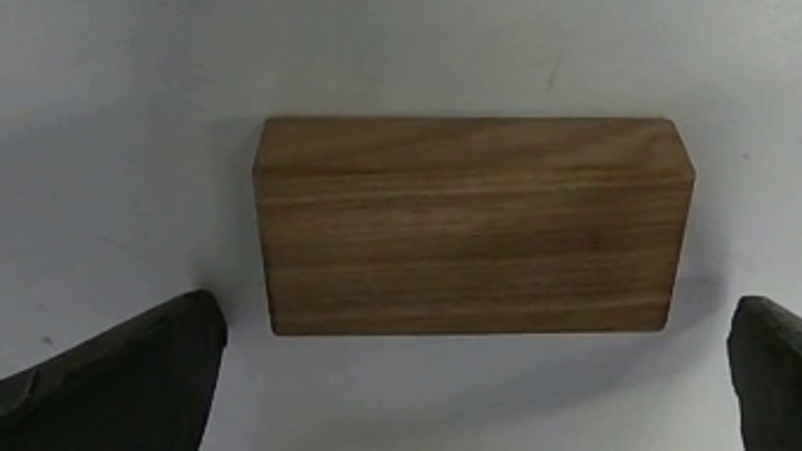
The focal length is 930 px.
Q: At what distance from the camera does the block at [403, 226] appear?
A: 5.0in
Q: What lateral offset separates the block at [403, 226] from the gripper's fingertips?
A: left: 0.3in
